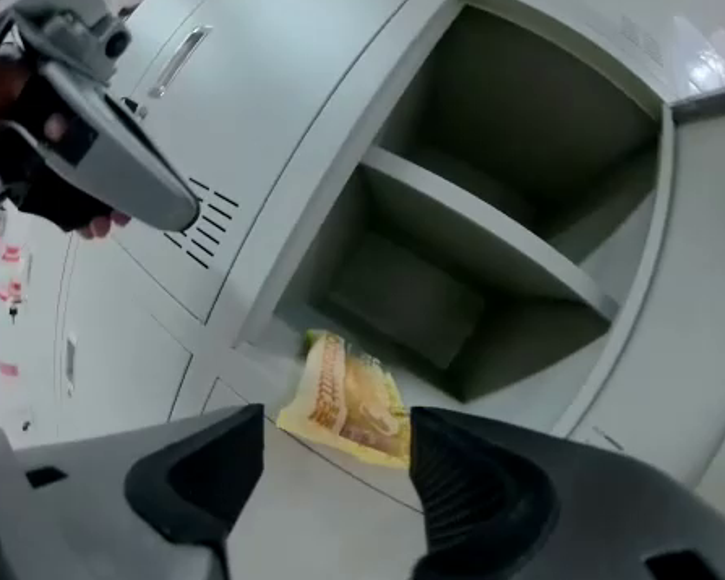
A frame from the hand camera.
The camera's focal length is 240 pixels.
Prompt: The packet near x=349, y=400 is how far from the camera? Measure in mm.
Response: About 165 millimeters.

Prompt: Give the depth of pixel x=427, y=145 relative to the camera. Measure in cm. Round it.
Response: The camera is 52 centimeters from pixel x=427, y=145.

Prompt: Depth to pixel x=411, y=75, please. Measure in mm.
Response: I'd estimate 164 millimeters.

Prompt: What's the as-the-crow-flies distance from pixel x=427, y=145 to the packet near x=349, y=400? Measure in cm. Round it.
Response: Close to 57 centimeters.

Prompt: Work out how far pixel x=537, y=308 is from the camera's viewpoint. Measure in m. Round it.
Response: 0.33 meters or so.

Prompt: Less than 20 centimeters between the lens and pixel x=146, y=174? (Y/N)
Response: Y

